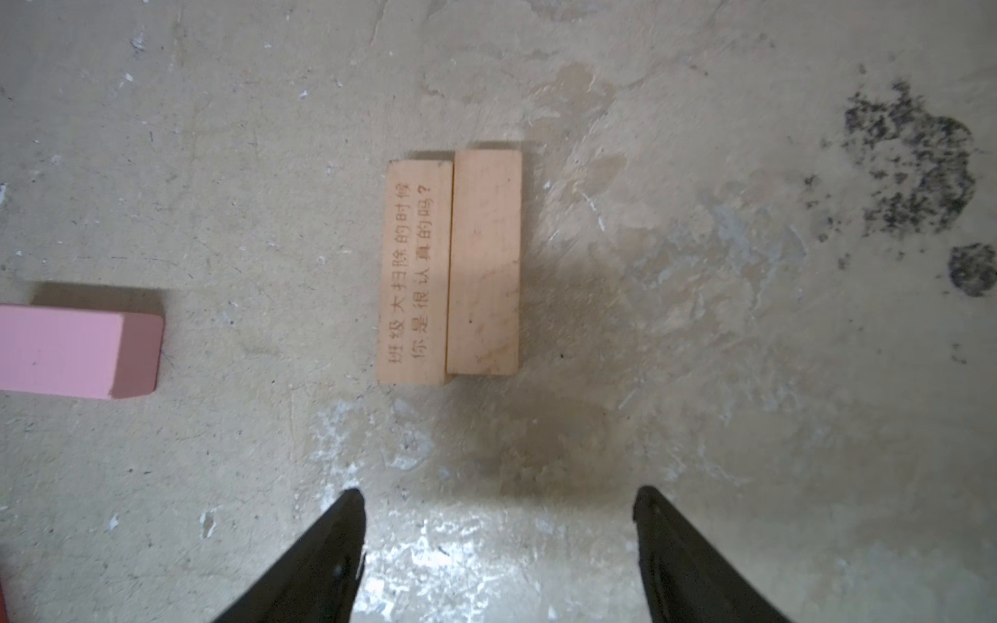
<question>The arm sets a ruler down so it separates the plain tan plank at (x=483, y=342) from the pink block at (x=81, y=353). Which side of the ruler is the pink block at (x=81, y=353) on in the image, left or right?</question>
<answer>Left.</answer>
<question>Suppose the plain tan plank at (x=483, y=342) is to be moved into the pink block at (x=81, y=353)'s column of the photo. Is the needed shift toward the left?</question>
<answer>Yes.</answer>
